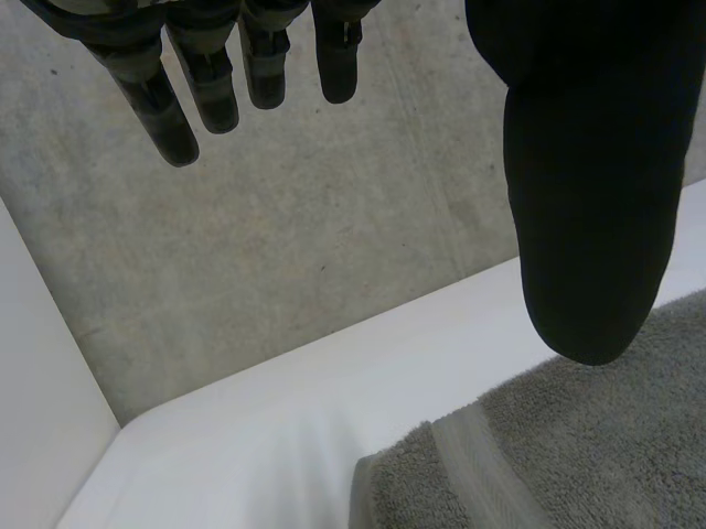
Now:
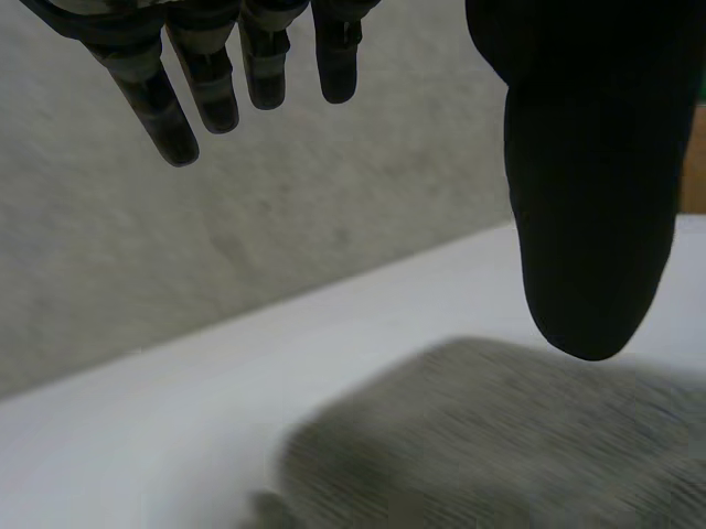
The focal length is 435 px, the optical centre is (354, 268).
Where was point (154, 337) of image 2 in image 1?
[405, 295]
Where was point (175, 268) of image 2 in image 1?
[420, 233]
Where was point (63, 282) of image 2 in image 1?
[336, 250]
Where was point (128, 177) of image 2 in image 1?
[380, 157]
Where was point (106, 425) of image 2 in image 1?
[413, 361]
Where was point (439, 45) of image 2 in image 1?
out of view
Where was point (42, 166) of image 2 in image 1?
[318, 155]
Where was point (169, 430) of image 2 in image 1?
[478, 362]
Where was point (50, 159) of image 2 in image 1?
[323, 148]
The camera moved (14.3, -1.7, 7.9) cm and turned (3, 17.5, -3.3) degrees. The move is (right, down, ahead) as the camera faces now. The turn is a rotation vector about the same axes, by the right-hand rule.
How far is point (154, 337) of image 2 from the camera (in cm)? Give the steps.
Match in image 1: (405, 295)
Lens distortion: small
Without the rotation = (405, 295) rotated by (-3, -17.5, 3.3) degrees = (269, 318)
Shift in x = 269 - 154 = 115 px
Pixels from centre = 269 - 354 = -85 px
Depth = (focal length * move right - pixels from centre * move ahead) / shift = (435 * 14.3 - (-85) * 7.9) / 115 = (6220.5 - (-671.5)) / 115 = 6892 / 115 = 59.9 cm
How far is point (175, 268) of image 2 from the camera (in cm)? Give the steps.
Match in image 1: (420, 233)
Lens distortion: small
Without the rotation = (420, 233) rotated by (-3, -17.5, 3.3) degrees = (287, 256)
Shift in x = 287 - 175 = 112 px
Pixels from centre = 287 - 354 = -67 px
Depth = (focal length * move right - pixels from centre * move ahead) / shift = (435 * 14.3 - (-67) * 7.9) / 112 = (6220.5 - (-529.3)) / 112 = 6749.8 / 112 = 60.3 cm
